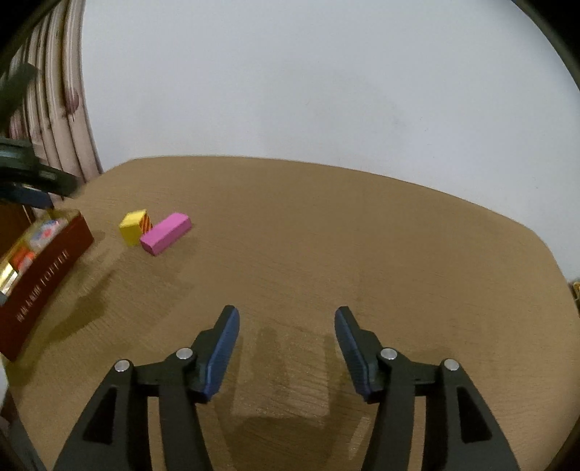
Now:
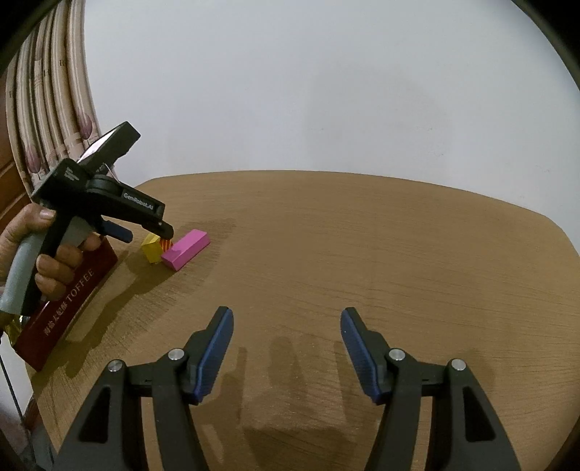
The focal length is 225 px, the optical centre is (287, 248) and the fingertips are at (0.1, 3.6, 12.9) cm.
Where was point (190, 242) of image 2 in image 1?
[171, 225]
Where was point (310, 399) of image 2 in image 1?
[294, 394]
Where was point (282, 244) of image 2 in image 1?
[266, 232]
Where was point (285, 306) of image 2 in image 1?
[270, 296]
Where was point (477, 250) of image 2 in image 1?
[461, 253]
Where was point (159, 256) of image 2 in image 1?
[138, 239]
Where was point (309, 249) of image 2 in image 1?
[294, 239]
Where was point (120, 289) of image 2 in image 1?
[96, 273]
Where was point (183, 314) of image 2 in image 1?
[165, 302]
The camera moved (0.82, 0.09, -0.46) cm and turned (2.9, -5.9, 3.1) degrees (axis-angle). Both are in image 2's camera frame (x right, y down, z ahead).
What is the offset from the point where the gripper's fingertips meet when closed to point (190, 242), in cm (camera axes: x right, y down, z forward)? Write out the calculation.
In image 1: (171, 225)
Lens distortion: too large to triangulate
Depth ≈ 25.6 cm
Right of the camera ≈ -11.7 cm
Down from the camera ≈ -0.7 cm
From the fingertips = (right, down, depth) − fingertips = (-11.7, -0.7, 25.6) − (0.1, 3.6, 12.9) = (-11.8, -4.3, 12.7) cm
Is that point where the fingertips would close? no
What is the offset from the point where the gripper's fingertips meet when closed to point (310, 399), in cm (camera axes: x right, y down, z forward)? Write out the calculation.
In image 1: (294, 394)
Lens distortion: noticeable, but triangulation still works here
With the camera's turn undone = (294, 394) rotated by (-2.9, 5.9, -3.1) degrees = (327, 411)
Parallax in x = 327 − 310 = 17 px
Pixels from centre = 327 − 287 = 40 px
Depth = (focal length × move right − pixels from centre × move ahead) / parallax = (225 × 0.82 − 40 × (-0.46)) / 17 = (184.5 − (-18.4)) / 17 = 202.9 / 17 = 11.9 cm
Right of the camera ≈ 1.5 cm
Down from the camera ≈ 9.7 cm
From the fingertips = (right, down, depth) − fingertips = (1.5, 9.7, 11.9) − (0.1, 3.6, 12.9) = (1.4, 6.1, -1.0) cm
Is that point where the fingertips would close? no
